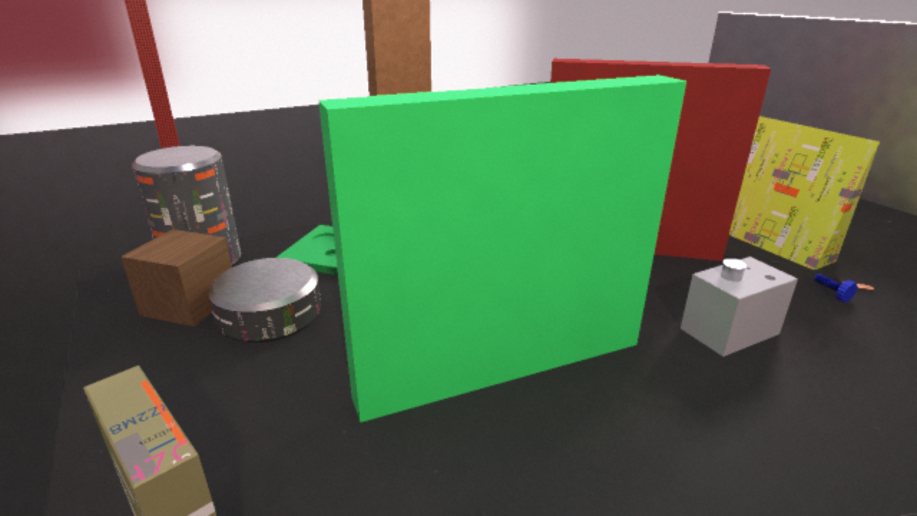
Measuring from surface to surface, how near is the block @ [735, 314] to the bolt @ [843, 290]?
9 cm
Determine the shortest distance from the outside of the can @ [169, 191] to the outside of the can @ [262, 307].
6 cm
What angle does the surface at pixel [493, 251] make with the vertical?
0 degrees
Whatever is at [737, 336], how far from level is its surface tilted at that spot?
90 degrees
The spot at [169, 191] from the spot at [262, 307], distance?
15 cm
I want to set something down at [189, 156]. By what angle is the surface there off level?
1 degree
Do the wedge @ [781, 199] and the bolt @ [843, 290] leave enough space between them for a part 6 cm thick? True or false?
false
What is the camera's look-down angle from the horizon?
27 degrees
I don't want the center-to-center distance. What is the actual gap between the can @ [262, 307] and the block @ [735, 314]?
30 cm
